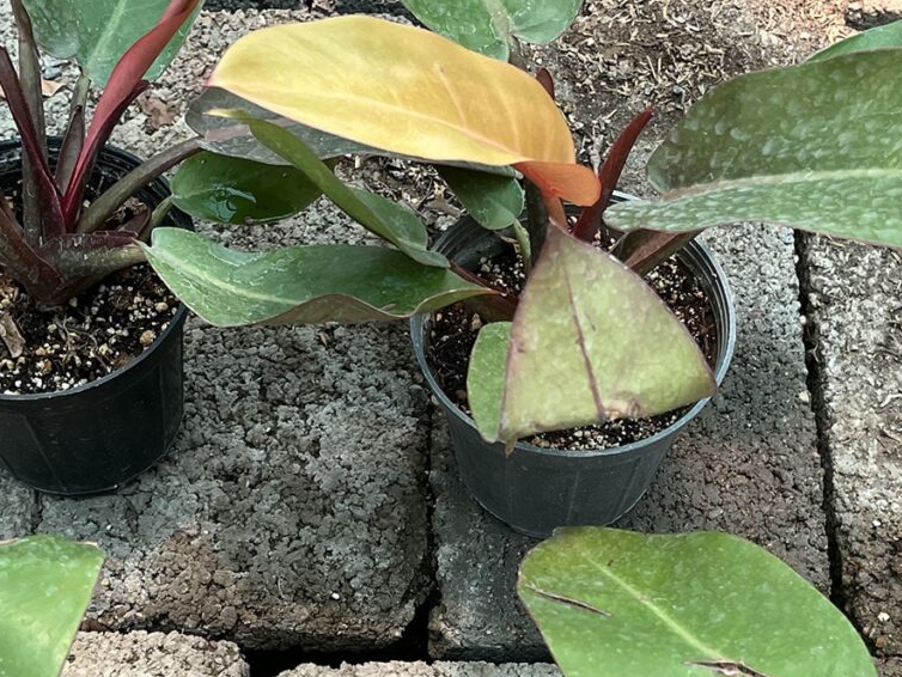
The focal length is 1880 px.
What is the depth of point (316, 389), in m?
0.924
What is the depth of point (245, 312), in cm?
70.5
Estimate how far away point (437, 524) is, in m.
0.894
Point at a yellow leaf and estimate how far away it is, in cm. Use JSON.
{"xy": [406, 96], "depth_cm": 62.7}
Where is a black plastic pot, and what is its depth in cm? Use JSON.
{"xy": [562, 474], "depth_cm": 81.8}
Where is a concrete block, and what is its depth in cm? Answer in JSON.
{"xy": [693, 481], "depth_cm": 91.5}
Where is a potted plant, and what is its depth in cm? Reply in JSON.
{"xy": [595, 255], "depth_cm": 62.4}
